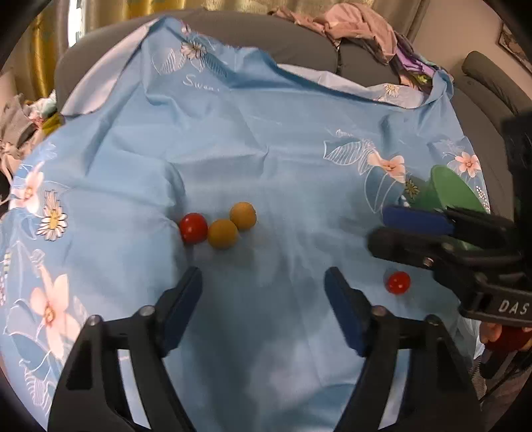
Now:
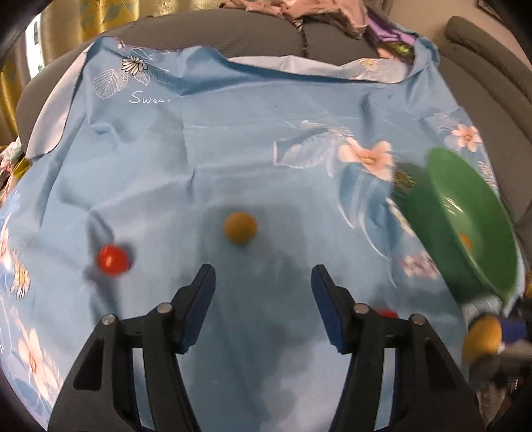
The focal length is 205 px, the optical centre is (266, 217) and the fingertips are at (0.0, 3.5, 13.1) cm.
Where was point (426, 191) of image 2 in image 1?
[429, 197]
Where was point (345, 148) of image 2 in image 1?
[372, 155]
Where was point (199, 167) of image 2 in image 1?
[271, 148]
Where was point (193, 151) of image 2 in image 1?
[257, 135]
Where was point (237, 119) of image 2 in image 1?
[287, 118]
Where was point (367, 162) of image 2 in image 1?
[387, 169]
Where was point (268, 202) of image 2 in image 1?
[318, 184]
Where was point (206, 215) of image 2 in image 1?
[272, 186]
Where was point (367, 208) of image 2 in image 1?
[385, 201]
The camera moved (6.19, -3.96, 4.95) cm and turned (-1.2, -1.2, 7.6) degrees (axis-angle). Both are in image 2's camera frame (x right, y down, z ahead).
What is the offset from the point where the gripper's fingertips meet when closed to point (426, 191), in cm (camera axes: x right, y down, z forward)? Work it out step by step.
Same point in image 1: (429, 197)
Lens distortion: too large to triangulate
Estimated depth ≈ 15.0 cm
Right of the camera ≈ 15.2 cm
Down from the camera ≈ -2.4 cm
Offset = (right, down, depth) − fingertips = (15.2, -2.4, 15.0) − (0.0, 3.5, 13.1) = (15.2, -5.9, 1.9) cm
Is that point where the fingertips would close? no
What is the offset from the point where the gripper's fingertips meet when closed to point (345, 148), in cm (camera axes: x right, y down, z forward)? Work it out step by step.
Same point in image 1: (372, 155)
Lens distortion: too large to triangulate
Estimated depth ≈ 21.5 cm
Right of the camera ≈ 9.1 cm
Down from the camera ≈ -7.9 cm
Offset = (right, down, depth) − fingertips = (9.1, -7.9, 21.5) − (0.0, 3.5, 13.1) = (9.1, -11.4, 8.4) cm
Is that point where the fingertips would close? no
